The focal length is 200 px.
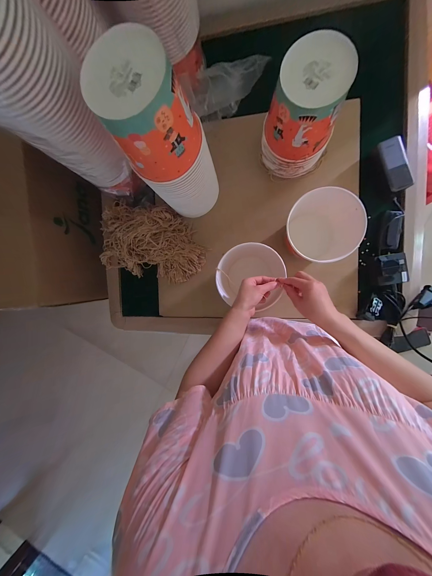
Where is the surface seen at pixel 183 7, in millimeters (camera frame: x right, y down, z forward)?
(-68, -580, 404)

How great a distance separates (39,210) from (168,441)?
674 mm

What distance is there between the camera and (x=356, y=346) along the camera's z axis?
342 mm

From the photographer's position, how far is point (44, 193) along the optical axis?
1.860 feet

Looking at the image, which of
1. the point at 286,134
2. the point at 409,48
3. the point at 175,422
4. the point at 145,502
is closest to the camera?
the point at 145,502

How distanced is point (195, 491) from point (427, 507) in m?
0.189

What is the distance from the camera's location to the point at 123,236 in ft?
1.876

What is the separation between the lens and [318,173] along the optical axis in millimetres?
543

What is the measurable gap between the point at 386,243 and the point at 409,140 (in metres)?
0.273

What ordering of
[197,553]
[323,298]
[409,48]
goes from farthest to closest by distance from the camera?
1. [409,48]
2. [323,298]
3. [197,553]

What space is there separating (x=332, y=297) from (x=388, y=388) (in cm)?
35.7

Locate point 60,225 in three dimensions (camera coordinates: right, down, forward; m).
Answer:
(-0.488, -0.195, 0.613)

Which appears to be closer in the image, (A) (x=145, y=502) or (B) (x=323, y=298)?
(A) (x=145, y=502)

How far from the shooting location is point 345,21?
500mm

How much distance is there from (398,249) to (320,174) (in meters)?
0.292

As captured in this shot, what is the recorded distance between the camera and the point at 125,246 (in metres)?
0.579

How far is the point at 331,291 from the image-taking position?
0.568 m

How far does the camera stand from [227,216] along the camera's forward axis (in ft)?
1.970

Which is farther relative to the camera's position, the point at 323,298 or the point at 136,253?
the point at 136,253

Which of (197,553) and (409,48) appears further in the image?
(409,48)

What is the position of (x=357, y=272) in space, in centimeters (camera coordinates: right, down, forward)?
(39.6, -4.4, 54.6)

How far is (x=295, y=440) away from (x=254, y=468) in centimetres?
5.2

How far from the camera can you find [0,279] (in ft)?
3.056
